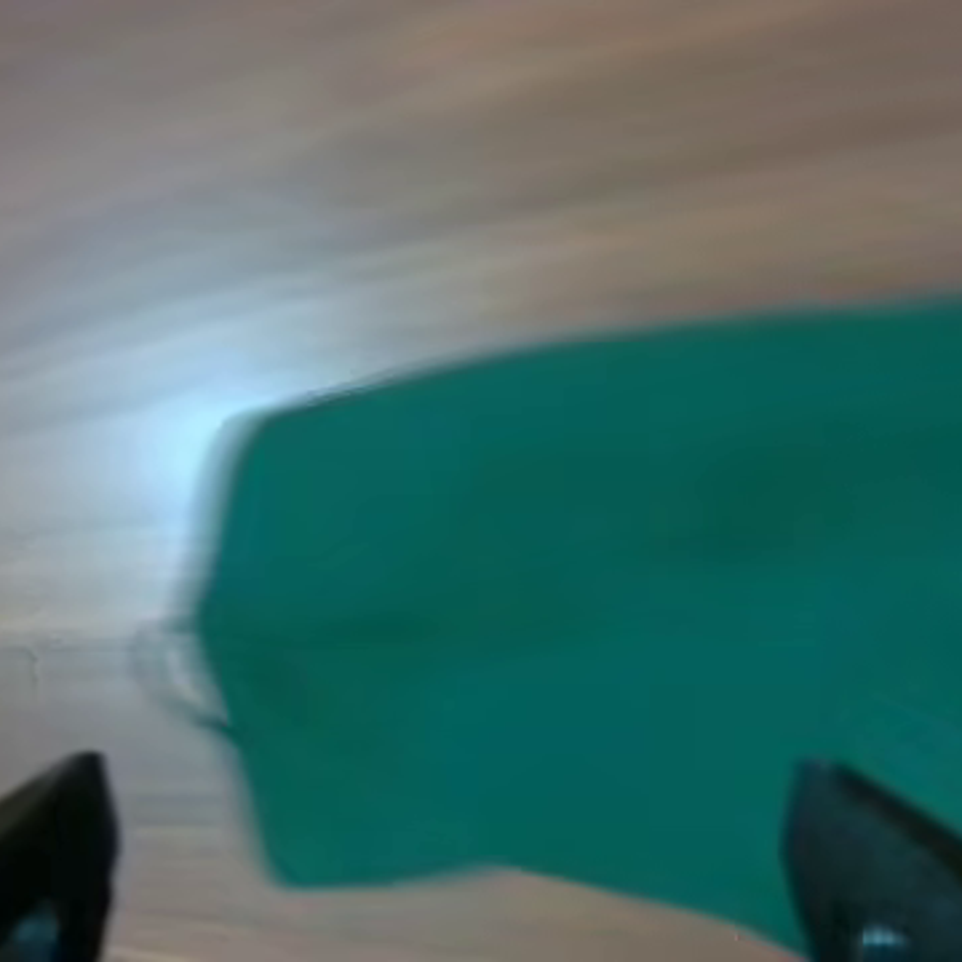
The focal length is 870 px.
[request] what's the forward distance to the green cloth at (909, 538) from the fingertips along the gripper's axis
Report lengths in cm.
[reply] 17.9 centimetres or so.
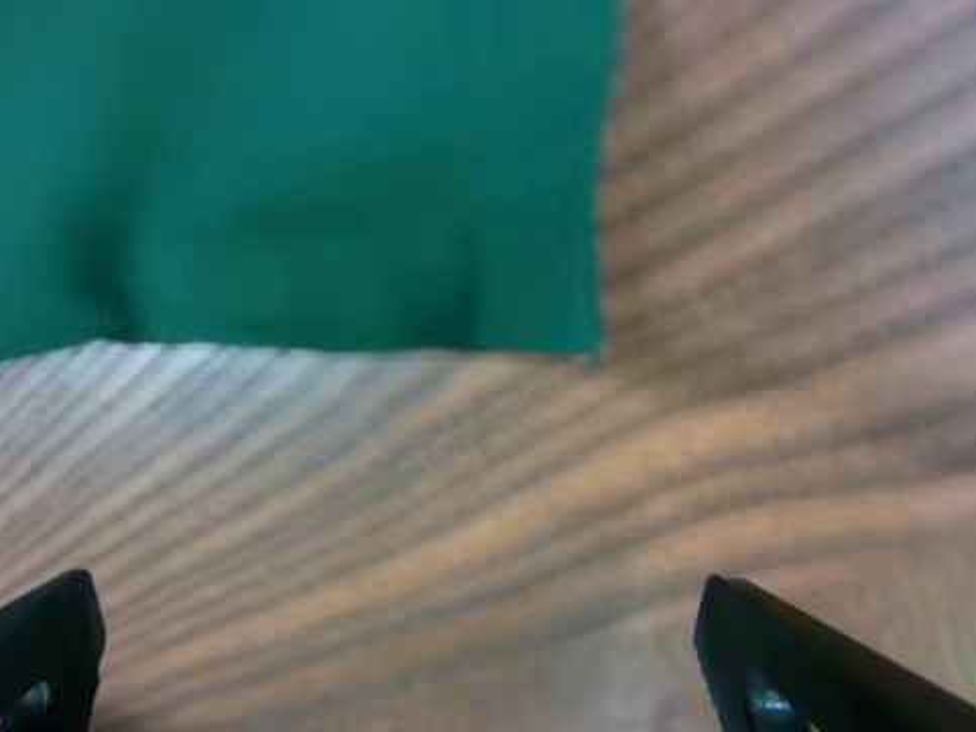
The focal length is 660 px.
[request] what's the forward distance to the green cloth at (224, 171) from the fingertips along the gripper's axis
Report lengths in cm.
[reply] 6.7 centimetres or so.
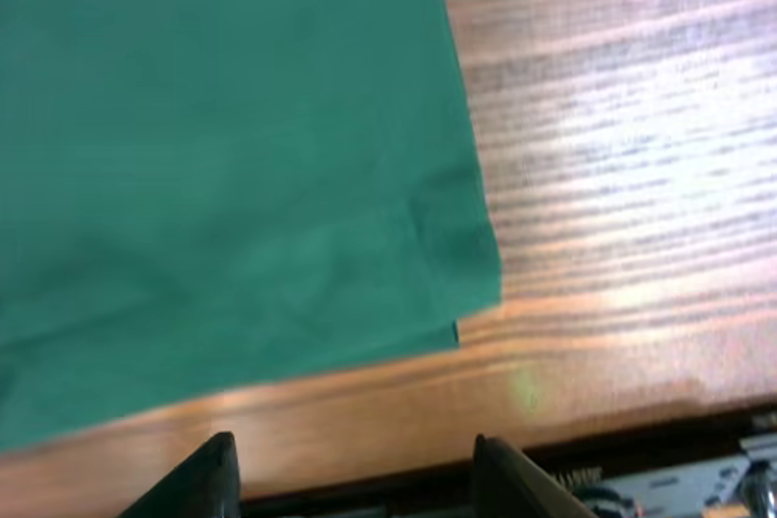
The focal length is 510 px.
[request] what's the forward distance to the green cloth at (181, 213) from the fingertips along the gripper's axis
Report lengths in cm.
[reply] 8.7 centimetres or so.
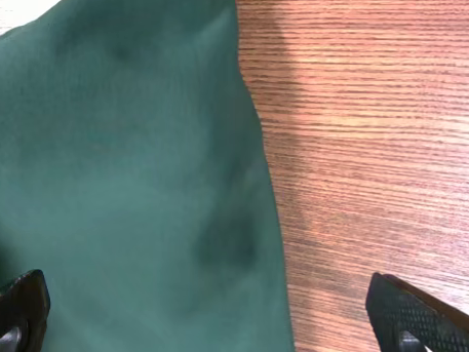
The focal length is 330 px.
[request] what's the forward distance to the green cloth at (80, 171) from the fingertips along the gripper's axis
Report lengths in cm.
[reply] 11.1 centimetres or so.
